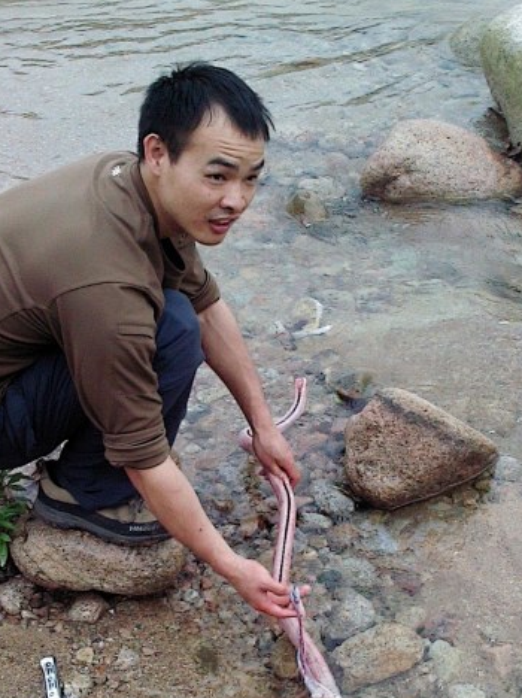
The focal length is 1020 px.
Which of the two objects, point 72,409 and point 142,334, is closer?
point 142,334

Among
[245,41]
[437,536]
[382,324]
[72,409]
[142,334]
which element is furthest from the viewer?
[245,41]

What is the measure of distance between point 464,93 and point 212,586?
4557 millimetres

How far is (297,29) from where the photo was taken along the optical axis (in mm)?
7892

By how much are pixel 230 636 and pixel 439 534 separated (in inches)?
33.3

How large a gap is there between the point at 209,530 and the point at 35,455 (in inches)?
27.7

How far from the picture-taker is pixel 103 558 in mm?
3071

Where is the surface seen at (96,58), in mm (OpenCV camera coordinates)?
(-1180, -2059, 7440)

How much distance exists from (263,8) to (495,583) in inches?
243

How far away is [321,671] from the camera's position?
9.45 ft

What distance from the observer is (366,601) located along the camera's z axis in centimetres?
321

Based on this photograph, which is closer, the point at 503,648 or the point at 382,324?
the point at 503,648

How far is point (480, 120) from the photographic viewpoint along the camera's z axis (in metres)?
6.47

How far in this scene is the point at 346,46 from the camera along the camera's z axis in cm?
753

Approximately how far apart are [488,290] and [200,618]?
7.77 feet

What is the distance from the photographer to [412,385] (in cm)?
418

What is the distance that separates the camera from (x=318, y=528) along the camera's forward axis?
349cm

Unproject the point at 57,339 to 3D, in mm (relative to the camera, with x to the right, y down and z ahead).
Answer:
(-520, -23, 2593)

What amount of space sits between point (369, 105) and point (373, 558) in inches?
157

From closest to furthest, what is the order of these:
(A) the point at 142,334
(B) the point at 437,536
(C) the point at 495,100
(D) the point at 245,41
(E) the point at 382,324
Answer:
(A) the point at 142,334 < (B) the point at 437,536 < (E) the point at 382,324 < (C) the point at 495,100 < (D) the point at 245,41

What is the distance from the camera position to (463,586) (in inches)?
129

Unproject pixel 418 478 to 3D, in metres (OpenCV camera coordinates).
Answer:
(0.55, 0.45, 3.51)

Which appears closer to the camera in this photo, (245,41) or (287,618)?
(287,618)
